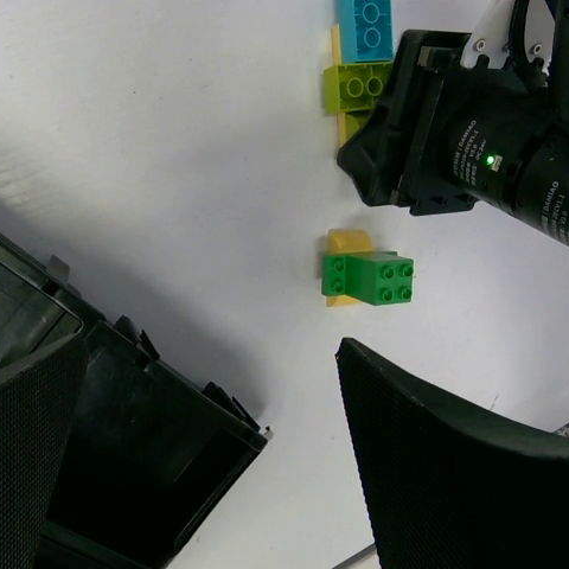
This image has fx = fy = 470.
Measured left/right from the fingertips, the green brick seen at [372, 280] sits 105 mm to the right.
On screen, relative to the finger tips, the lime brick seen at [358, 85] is higher.
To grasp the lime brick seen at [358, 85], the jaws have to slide right.
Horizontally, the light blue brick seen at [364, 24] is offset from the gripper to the right.
